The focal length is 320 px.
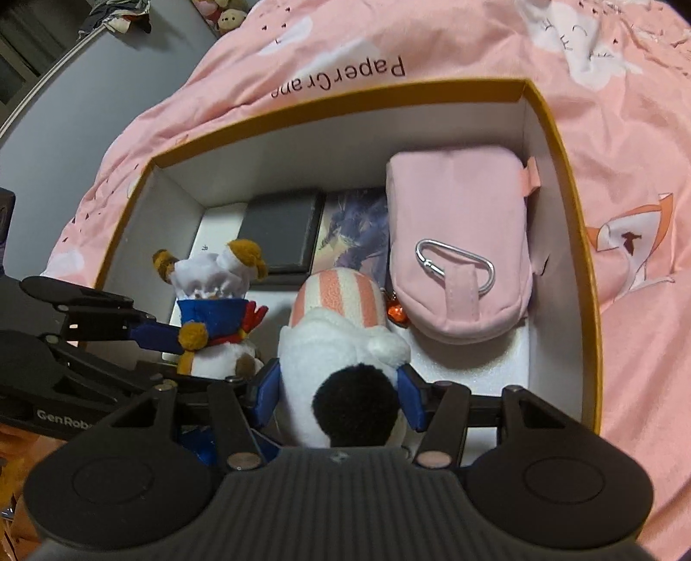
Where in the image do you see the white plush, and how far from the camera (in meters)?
[341, 345], 0.128 meters

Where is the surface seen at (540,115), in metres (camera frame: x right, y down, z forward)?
(0.101, -0.088, 0.121)

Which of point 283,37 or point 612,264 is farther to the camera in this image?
point 283,37

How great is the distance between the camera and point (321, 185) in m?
0.253

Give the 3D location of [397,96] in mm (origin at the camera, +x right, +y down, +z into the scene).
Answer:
(33, -110, 158)

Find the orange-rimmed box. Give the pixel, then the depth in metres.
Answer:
[557, 143], 0.108 metres

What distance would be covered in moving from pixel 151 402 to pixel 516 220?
0.605ft

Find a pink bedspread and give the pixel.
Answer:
[626, 108]

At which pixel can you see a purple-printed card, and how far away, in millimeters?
(354, 233), 236 millimeters

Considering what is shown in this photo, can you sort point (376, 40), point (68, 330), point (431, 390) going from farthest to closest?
point (376, 40), point (68, 330), point (431, 390)

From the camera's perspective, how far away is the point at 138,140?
0.437 metres

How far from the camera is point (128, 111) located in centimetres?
109.5

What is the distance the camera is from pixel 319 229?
24.9cm

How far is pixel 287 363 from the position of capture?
0.129 m

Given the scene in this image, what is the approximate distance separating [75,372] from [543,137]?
0.247 meters

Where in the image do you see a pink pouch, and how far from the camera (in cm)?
(458, 225), 16.5 cm

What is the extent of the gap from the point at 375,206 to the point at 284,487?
0.712 ft

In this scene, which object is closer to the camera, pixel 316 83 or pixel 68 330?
pixel 68 330

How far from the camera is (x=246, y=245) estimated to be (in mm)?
189

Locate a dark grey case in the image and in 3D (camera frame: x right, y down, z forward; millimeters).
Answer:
(281,233), at (-45, -45, 250)

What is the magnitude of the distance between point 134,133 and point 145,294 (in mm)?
418

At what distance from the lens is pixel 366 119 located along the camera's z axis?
0.180m

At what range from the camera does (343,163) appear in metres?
0.224
